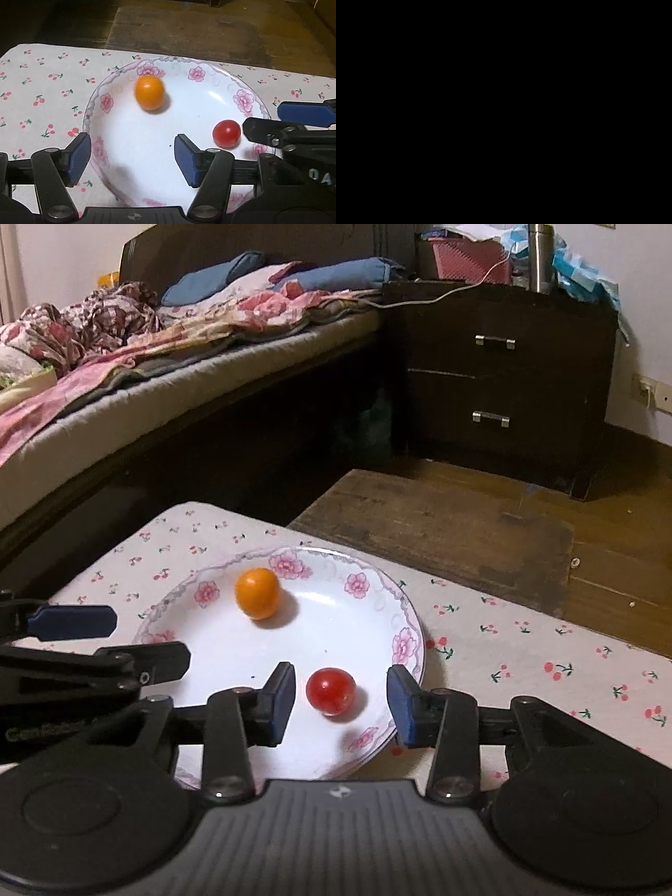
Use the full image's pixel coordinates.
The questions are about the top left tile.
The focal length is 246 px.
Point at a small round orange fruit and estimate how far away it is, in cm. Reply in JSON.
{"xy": [150, 92], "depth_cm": 23.8}
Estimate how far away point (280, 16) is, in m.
1.01
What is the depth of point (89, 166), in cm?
21.9
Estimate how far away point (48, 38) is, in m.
0.59
